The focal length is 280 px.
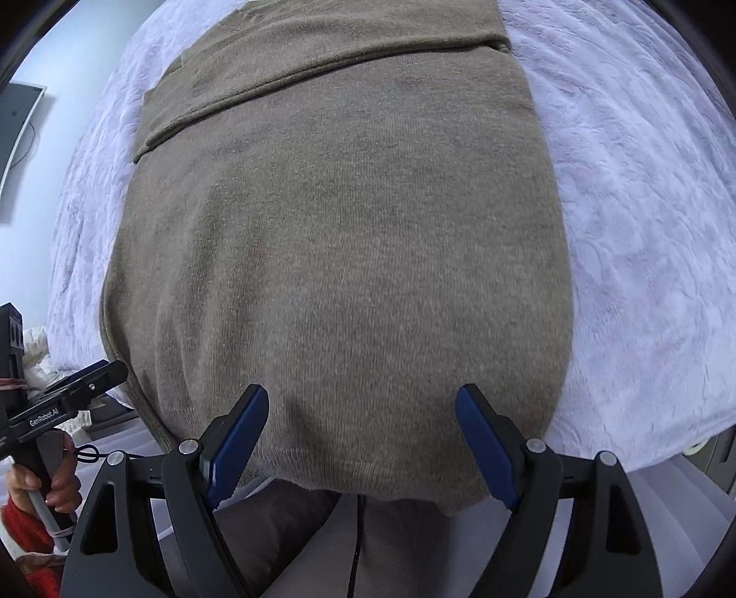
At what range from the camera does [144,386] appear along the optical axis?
0.657 ft

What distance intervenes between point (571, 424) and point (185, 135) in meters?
0.372

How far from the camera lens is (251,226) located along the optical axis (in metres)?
0.162

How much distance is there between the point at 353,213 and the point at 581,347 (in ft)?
0.450

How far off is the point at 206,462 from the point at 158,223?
0.754 ft

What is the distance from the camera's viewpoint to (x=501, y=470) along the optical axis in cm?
6.6

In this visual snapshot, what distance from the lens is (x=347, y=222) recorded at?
0.143 metres

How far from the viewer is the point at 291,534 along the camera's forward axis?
0.842 feet

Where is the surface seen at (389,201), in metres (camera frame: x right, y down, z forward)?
(0.014, -0.057, 0.136)

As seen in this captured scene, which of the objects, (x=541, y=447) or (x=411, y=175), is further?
(x=411, y=175)

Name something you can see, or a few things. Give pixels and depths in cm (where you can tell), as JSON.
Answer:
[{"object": "red sleeve", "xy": [27, 529]}, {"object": "bedspread", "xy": [644, 230]}, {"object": "sweater", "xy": [340, 257], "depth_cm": 14.2}]

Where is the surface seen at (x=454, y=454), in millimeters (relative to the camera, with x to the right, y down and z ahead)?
(45, 69, 122)

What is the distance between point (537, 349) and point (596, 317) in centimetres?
4.0

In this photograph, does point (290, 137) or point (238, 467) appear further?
point (290, 137)

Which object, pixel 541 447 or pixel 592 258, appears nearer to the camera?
pixel 541 447

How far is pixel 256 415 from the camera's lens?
0.327 feet

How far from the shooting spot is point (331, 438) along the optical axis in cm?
13.3

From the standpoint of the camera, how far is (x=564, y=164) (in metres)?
0.107
